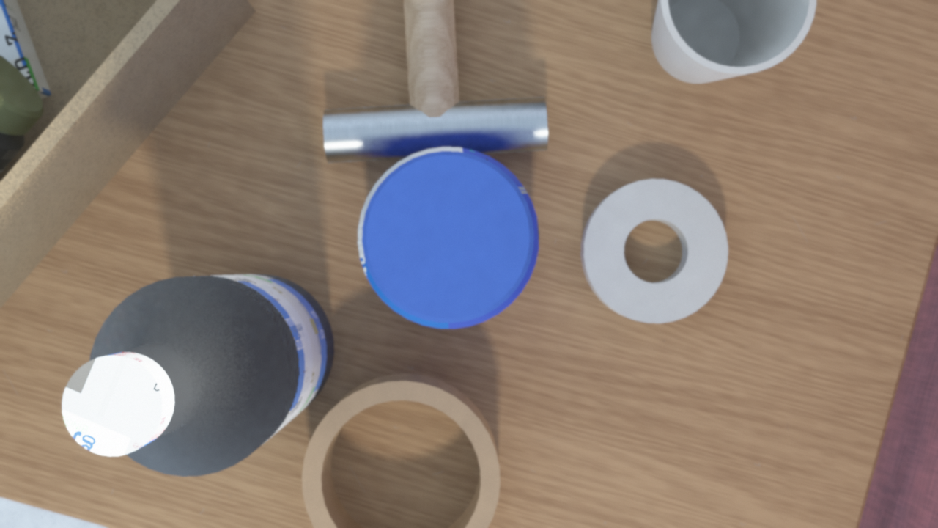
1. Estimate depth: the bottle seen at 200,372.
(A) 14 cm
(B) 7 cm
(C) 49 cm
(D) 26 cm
(C) 49 cm
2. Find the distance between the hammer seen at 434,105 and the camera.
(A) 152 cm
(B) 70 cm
(B) 70 cm
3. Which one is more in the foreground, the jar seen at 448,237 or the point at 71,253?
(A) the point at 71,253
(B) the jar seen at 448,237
(B) the jar seen at 448,237
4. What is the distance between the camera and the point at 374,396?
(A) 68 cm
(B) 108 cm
(A) 68 cm
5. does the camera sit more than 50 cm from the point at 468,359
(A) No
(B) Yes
(B) Yes
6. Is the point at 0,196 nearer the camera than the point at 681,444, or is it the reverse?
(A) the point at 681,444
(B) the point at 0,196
(B) the point at 0,196
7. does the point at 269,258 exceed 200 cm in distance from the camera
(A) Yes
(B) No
(B) No
